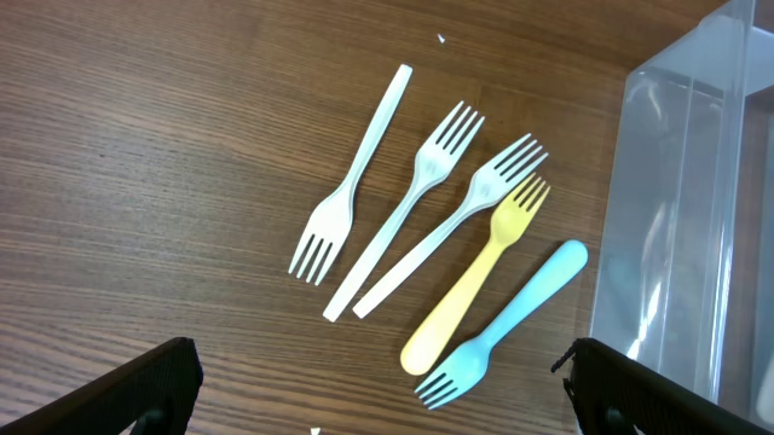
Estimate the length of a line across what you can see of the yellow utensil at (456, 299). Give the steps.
Real span ≈ 16.3 cm
Opposite edges: (409, 371), (538, 177)
Span in the image = √((538 − 409)² + (371 − 177)²) = 233 px
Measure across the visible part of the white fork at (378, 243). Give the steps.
Real span ≈ 17.1 cm
Opposite edges: (328, 319), (470, 107)
Span in the image = √((470 − 328)² + (319 − 107)²) = 255 px
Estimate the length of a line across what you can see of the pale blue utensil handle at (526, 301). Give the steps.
Real span ≈ 10.0 cm
Opposite edges: (485, 343), (583, 245)
Span in the image = √((583 − 485)² + (343 − 245)²) = 139 px
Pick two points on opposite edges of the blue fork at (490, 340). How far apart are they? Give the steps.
Real span ≈ 15.6 cm
Opposite edges: (426, 405), (584, 247)
Span in the image = √((584 − 426)² + (405 − 247)²) = 223 px
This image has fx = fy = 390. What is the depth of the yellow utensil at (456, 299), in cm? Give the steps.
Distance = focal length × real span / span in the image = 390 × 16.3 / 233 = 27.3 cm
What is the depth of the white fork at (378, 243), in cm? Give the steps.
Distance = focal length × real span / span in the image = 390 × 17.1 / 255 = 26.2 cm
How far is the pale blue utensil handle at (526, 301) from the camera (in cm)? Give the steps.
Distance = focal length × real span / span in the image = 390 × 10.0 / 139 = 28.1 cm
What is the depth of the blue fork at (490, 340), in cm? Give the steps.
Distance = focal length × real span / span in the image = 390 × 15.6 / 223 = 27.3 cm
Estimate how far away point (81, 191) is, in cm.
23.4
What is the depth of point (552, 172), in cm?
29.2
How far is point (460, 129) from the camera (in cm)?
28.3
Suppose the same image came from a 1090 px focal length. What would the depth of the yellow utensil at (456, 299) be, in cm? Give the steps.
Distance = focal length × real span / span in the image = 1090 × 16.3 / 233 = 76.3 cm
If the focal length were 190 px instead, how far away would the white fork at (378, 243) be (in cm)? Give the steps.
Distance = focal length × real span / span in the image = 190 × 17.1 / 255 = 12.7 cm
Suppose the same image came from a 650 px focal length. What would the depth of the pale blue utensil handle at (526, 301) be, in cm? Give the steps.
Distance = focal length × real span / span in the image = 650 × 10.0 / 139 = 46.8 cm
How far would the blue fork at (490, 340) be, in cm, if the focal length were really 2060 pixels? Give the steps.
Distance = focal length × real span / span in the image = 2060 × 15.6 / 223 = 144.1 cm
